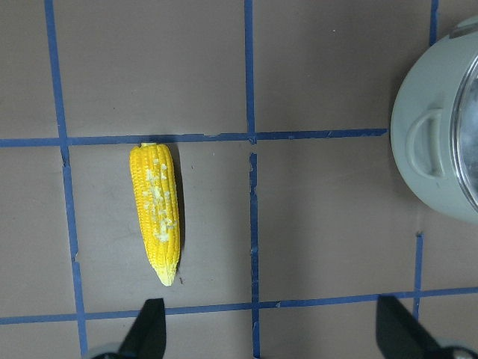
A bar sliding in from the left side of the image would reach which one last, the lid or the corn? the lid
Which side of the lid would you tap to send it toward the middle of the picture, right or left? right
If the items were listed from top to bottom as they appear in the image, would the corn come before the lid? no
